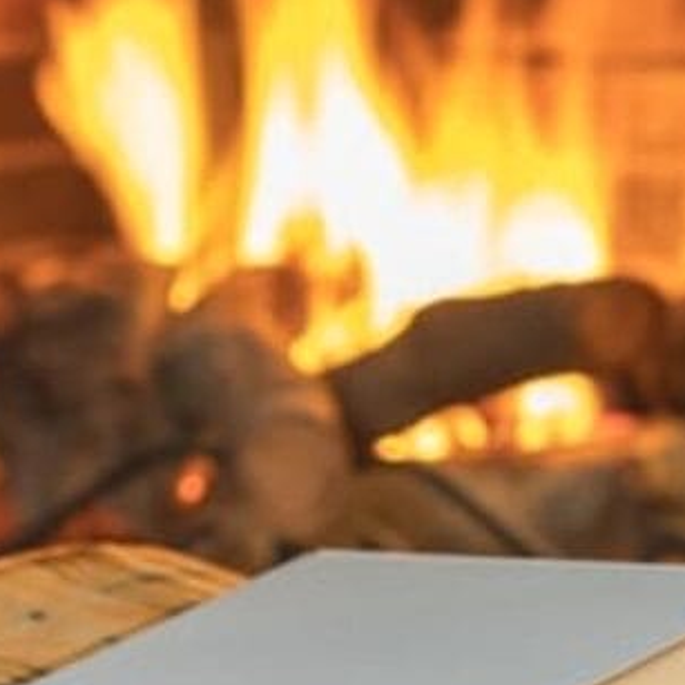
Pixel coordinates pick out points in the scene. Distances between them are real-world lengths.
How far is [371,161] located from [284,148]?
0.19ft

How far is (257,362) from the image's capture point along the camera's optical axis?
364 cm

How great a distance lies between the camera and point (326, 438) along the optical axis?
3.59 metres

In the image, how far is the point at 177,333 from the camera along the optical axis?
3722mm

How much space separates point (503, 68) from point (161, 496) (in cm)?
38

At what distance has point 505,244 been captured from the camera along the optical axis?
3.94m

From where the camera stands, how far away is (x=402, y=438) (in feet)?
12.3

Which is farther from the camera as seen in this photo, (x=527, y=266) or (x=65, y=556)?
(x=527, y=266)

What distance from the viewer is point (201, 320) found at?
3705mm

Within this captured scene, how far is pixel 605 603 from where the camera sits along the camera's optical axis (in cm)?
169

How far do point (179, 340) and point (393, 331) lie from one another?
12cm

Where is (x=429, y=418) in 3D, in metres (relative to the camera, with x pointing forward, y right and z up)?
(3.70, 0.05, -0.04)

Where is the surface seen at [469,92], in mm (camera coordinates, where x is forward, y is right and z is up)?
(3980, 76, 149)

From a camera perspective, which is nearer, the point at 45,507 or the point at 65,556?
the point at 65,556

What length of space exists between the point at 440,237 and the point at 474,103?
0.30ft

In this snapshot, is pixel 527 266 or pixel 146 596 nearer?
pixel 146 596

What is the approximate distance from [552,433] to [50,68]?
1.79 ft

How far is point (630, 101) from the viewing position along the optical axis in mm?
3917

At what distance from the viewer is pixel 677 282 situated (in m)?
3.91

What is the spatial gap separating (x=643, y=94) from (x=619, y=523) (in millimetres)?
389

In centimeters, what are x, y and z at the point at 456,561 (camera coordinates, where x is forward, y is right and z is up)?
(181, 3, -6)
